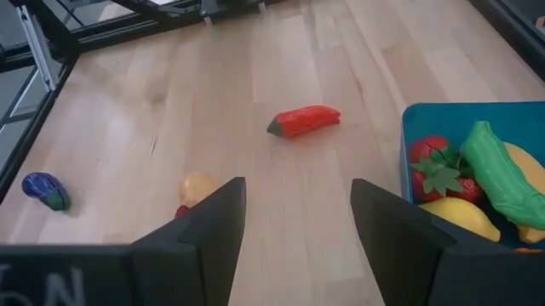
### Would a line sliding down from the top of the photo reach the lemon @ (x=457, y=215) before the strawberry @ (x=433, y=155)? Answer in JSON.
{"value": "no"}

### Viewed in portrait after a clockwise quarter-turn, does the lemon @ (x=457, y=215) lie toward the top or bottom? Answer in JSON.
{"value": "bottom"}

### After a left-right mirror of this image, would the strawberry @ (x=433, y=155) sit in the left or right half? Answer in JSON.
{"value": "left"}

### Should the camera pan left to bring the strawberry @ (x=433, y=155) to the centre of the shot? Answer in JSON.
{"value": "no"}

